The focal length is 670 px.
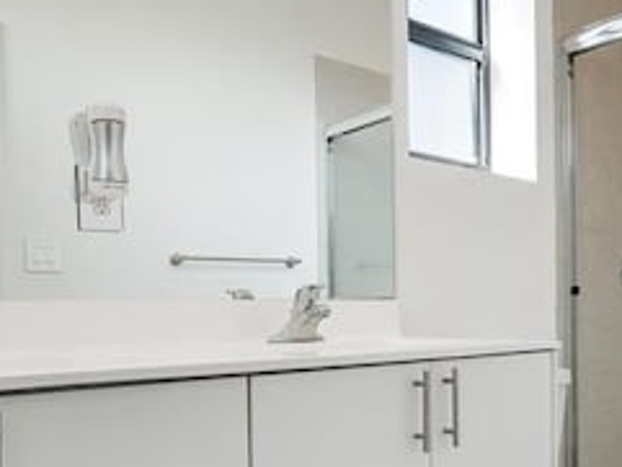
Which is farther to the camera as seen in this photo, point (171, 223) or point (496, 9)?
point (496, 9)

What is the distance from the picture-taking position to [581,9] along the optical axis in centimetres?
245

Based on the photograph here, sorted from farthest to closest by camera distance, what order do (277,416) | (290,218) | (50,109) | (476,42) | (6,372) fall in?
(476,42) > (290,218) > (50,109) > (277,416) > (6,372)

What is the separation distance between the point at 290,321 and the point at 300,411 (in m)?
0.46

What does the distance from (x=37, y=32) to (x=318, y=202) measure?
69 cm

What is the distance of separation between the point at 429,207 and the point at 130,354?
3.32 ft

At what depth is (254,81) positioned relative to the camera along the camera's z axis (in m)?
1.68

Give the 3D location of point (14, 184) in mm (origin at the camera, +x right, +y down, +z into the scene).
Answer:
(-540, -78, 1339)

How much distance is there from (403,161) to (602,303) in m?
1.09

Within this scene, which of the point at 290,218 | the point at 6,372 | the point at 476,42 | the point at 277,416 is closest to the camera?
the point at 6,372

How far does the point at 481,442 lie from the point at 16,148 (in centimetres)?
106

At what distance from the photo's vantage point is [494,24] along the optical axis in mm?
2372

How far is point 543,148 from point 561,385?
0.99 metres

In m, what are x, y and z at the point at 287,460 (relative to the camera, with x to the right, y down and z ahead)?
(-0.03, 0.37, 1.04)

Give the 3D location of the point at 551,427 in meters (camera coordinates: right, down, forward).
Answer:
(0.55, 0.45, 1.44)

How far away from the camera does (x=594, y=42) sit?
2331 mm

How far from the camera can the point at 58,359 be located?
42.5 inches

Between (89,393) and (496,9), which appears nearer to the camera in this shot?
(89,393)

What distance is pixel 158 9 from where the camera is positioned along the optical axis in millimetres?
1559

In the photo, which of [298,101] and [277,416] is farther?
[298,101]

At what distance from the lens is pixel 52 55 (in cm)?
141

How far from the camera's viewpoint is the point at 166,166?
1510 mm

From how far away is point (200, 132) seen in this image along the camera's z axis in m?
1.57
